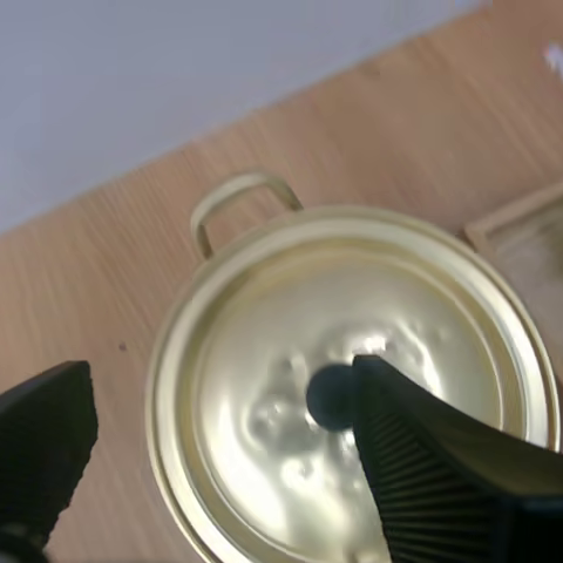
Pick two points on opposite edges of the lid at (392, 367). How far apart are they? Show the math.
Real size ≈ 17.3 cm
Endpoints: (149, 367), (551, 367)
Size in the image = 551 − 149 = 402 px
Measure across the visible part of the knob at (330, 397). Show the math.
Real size ≈ 2.6 cm
Endpoints: (330, 365), (330, 431)
Size in the image = 431 − 365 = 66 px
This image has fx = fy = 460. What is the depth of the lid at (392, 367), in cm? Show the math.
Distance from the camera = focal length × real size ÷ size in the image = 460 × 17.3 ÷ 402 = 19.8 cm
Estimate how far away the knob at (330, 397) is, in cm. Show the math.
Distance from the camera = focal length × real size ÷ size in the image = 460 × 2.6 ÷ 66 = 18.1 cm
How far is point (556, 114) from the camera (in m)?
0.300
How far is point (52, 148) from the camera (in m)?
0.277
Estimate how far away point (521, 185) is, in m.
0.289
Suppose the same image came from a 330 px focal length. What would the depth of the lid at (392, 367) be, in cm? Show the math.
Distance from the camera = focal length × real size ÷ size in the image = 330 × 17.3 ÷ 402 = 14.2 cm
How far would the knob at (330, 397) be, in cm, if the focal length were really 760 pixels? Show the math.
Distance from the camera = focal length × real size ÷ size in the image = 760 × 2.6 ÷ 66 = 29.9 cm
